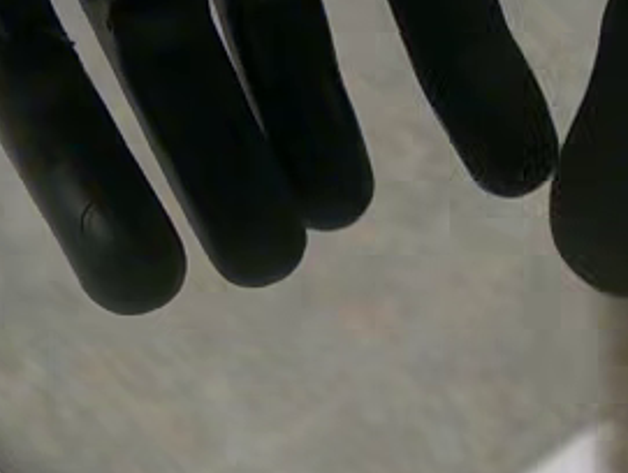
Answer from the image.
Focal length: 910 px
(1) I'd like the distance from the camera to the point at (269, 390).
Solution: ~23.5 inches.
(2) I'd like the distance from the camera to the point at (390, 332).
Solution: ~23.0 inches.
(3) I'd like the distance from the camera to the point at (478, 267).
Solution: ~22.6 inches.
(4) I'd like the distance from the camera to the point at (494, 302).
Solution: ~22.7 inches.
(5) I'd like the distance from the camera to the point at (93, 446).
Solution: ~24.2 inches.
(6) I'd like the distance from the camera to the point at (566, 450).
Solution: ~22.5 inches.
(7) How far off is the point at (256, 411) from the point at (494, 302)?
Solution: ~6.8 inches.
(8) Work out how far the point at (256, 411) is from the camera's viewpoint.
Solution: ~23.6 inches.
